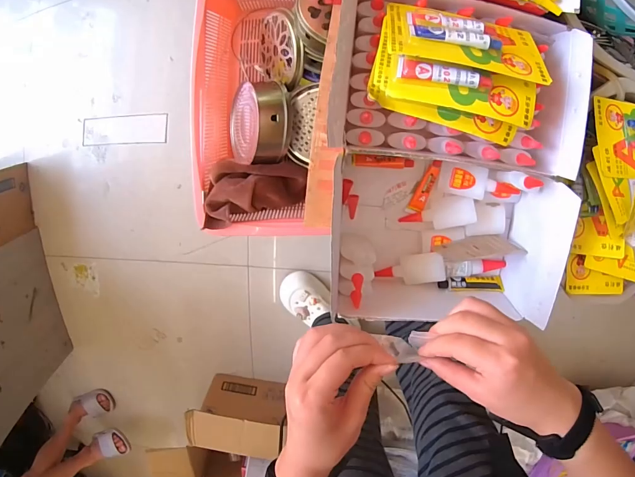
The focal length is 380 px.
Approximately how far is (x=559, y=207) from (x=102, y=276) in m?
1.183

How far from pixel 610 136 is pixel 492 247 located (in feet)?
0.692

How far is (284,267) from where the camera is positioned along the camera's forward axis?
101.8cm

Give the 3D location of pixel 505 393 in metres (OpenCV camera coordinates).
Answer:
(0.123, 0.102, 0.217)

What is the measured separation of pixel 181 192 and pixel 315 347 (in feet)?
2.695

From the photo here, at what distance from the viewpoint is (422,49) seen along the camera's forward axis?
0.992 feet

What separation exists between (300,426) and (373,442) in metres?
0.415

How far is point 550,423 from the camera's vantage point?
0.218m

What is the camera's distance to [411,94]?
0.325m

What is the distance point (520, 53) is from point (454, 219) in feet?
0.736

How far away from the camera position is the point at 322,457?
250 millimetres

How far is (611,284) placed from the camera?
40.5 centimetres

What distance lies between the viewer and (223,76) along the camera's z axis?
0.643m

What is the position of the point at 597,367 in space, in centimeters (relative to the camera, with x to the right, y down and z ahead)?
(105.1, 46.7, 110.1)

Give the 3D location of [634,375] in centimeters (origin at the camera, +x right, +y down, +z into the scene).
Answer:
(130.0, 53.8, 110.7)

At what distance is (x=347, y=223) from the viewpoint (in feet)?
1.653

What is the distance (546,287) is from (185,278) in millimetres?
934

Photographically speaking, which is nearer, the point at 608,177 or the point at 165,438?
the point at 608,177

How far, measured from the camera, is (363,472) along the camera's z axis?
51.6cm
